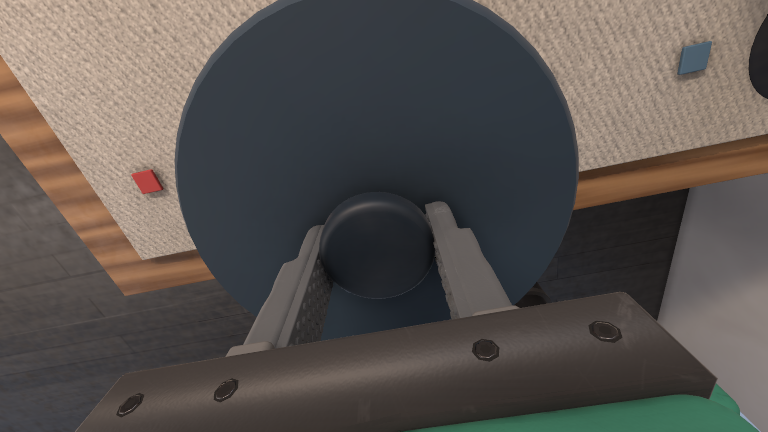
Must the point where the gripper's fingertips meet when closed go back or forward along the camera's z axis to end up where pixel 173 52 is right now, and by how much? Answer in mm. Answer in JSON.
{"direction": "forward", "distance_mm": 271}

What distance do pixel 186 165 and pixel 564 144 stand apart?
16.7 centimetres

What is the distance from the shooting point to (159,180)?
19.92 inches

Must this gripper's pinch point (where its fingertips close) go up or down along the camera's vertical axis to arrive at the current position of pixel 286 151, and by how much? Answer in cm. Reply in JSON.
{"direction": "up", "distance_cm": 3.6}

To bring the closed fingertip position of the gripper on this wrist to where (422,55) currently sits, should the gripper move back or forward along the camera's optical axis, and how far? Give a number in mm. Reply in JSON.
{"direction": "back", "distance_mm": 34}

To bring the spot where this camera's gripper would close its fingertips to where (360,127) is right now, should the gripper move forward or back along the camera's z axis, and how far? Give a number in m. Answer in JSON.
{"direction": "back", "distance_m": 0.022}

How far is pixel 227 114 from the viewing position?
5.01 inches

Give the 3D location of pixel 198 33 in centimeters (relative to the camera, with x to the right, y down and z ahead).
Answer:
(-25.0, -24.6, 41.3)

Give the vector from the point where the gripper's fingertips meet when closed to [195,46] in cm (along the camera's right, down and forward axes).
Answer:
(-25.7, -24.0, 26.8)

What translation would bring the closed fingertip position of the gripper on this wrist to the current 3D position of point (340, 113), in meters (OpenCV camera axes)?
(-0.016, -0.050, -0.025)

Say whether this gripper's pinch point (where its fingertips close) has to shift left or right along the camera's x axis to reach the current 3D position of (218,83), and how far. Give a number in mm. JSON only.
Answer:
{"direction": "left", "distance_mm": 64}

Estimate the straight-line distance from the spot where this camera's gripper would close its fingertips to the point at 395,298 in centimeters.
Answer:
4.4

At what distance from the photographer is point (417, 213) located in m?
0.118

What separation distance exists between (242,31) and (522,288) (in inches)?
7.02

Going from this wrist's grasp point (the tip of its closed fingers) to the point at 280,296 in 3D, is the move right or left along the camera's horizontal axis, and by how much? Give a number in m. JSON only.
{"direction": "left", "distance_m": 0.033}

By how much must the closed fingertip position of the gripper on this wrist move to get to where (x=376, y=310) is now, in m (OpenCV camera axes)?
(-0.002, 0.047, 0.023)

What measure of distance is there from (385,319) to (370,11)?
151 millimetres

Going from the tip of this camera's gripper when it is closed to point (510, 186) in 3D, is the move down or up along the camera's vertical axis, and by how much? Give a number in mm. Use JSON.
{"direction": "up", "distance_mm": 21}

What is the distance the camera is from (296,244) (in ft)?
0.511

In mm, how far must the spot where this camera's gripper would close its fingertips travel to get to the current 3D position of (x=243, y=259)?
73
